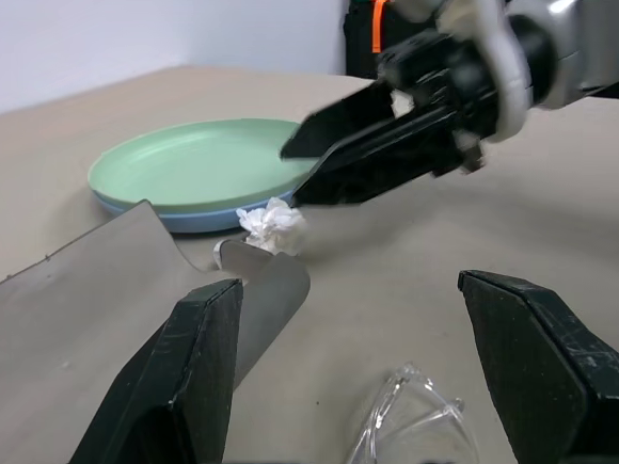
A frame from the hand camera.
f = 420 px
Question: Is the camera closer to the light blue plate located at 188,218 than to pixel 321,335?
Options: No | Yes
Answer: No

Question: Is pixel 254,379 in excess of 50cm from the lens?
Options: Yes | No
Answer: No

